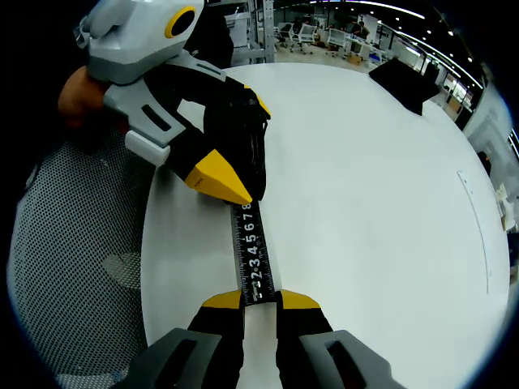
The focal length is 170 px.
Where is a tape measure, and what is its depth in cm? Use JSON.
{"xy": [251, 254], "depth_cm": 12.3}
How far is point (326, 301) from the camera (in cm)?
11.6
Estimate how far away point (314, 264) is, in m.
0.130
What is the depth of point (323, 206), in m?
0.152
